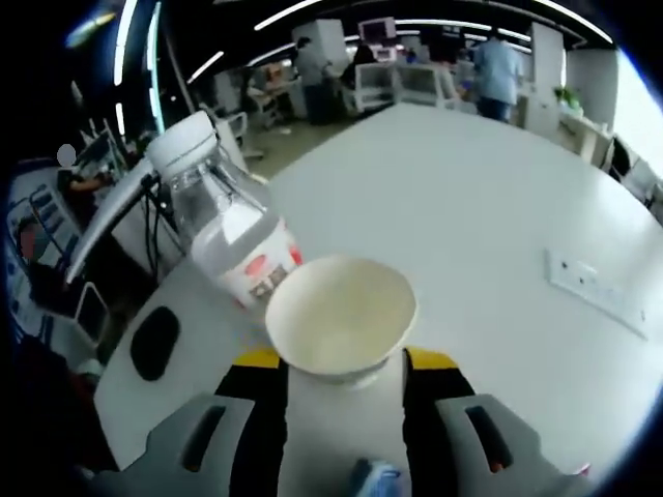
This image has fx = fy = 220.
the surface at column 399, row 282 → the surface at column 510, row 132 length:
66 cm.
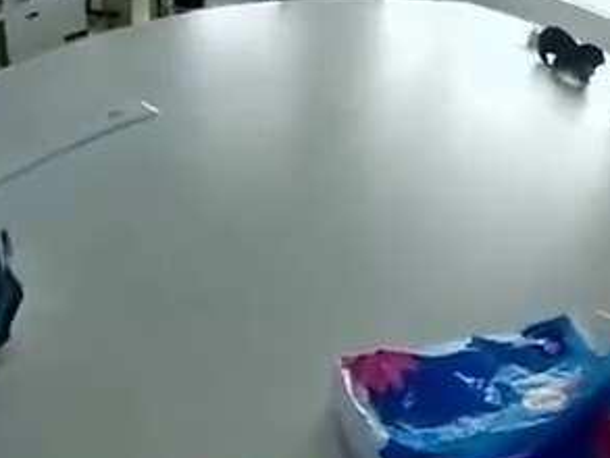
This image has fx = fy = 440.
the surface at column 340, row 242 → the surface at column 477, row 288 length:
9 cm.
